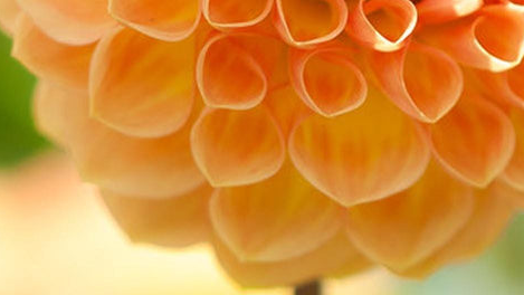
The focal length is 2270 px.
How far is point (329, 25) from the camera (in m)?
0.286
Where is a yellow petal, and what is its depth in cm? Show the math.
Position in the image: (115, 149)
Edge pixels: (34, 106), (192, 189)
Size in the image = sqrt((192 - 34)**2 + (189 - 106)**2) = 178 px
Actual size ~ 2.3 cm
Distance = focal length * actual size / size in the image = 2270 * 2.3 / 178 = 29.3 cm
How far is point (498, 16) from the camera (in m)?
0.287
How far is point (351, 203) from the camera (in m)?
0.283
